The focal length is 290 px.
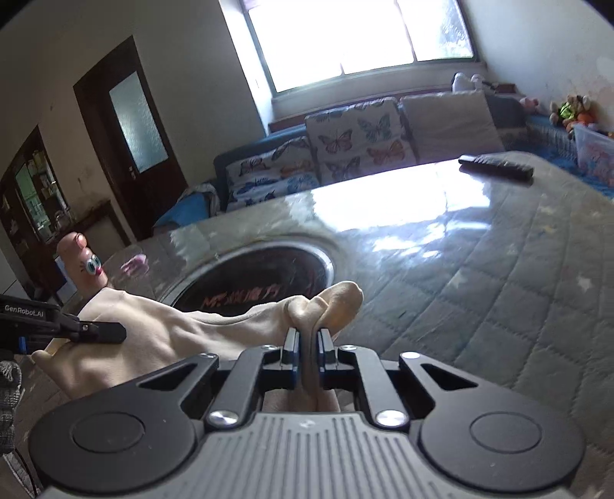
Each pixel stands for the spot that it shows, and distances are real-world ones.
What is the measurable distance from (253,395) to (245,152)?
2017mm

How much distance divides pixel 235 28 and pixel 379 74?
1.285 m

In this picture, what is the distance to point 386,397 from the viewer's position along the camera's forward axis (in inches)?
2.51

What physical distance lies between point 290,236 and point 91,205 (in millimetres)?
2942

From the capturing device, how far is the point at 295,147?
1733 millimetres

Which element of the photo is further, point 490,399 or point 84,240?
point 84,240

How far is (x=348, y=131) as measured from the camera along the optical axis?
5.267ft

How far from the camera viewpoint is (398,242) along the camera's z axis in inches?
13.23

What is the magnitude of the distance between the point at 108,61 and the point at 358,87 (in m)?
2.492

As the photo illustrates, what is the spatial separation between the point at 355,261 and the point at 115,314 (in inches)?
10.31

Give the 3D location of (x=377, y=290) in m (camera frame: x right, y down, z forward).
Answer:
(0.069, 0.025, 0.276)

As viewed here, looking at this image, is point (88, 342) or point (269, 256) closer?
point (88, 342)

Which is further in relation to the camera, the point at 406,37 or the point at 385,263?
the point at 406,37

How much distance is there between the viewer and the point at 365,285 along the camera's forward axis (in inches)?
11.39

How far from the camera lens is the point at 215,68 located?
1.643 m

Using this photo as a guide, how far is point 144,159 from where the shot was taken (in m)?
2.359

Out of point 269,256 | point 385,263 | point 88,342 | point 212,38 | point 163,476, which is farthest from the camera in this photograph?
point 212,38

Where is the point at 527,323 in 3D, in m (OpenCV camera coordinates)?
(0.180, 0.047, 0.178)

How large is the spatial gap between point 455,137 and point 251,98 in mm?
1414

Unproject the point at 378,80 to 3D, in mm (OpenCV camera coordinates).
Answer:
(632, -1623, 2067)

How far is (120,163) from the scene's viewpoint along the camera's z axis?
7.544ft

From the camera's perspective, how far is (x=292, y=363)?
93mm

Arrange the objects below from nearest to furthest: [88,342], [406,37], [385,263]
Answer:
[88,342], [385,263], [406,37]
